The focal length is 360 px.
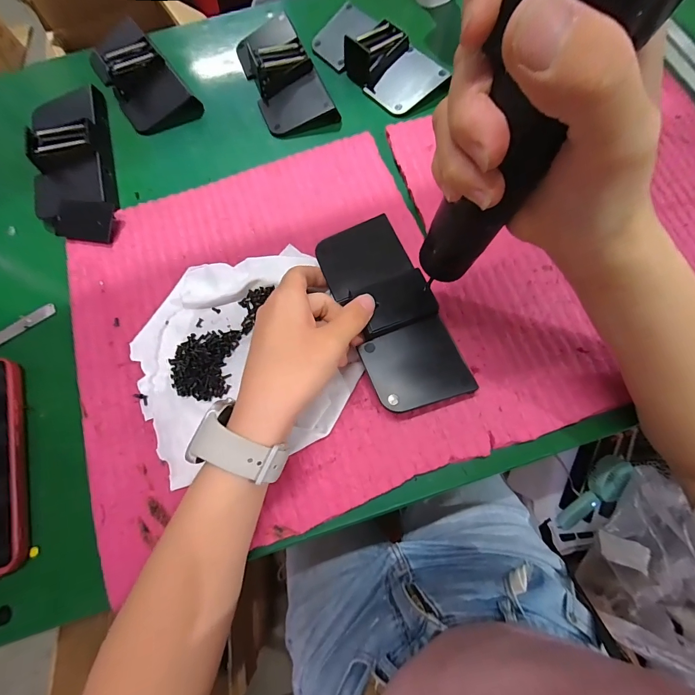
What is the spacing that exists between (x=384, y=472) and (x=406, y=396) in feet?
0.193

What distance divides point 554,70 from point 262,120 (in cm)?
37.2

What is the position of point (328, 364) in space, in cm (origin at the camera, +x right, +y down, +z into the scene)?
(-1.1, 1.1, 22.1)

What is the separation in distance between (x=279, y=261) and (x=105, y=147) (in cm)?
23.9

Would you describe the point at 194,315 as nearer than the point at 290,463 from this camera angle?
No

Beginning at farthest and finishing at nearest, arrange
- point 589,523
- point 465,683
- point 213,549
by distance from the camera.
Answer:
point 589,523, point 465,683, point 213,549

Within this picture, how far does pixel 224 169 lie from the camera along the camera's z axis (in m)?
0.368

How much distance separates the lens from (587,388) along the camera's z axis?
0.271 metres

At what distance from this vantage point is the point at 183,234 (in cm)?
33.8

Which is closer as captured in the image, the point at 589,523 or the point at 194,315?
the point at 194,315

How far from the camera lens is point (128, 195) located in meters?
0.365

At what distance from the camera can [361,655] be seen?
34.2 cm

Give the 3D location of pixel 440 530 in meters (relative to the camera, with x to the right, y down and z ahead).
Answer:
(0.123, 0.240, 0.461)

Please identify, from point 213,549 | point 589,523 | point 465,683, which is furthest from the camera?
point 589,523

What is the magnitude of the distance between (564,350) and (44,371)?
448 mm

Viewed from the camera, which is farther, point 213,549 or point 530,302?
point 530,302

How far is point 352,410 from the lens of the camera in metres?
0.275

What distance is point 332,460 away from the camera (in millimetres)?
265

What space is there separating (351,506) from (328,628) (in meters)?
0.272

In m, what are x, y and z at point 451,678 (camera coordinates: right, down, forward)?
(0.080, 0.253, 0.267)

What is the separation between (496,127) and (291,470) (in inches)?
9.39

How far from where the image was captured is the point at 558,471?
83.6cm

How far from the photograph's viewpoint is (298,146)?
36.9cm
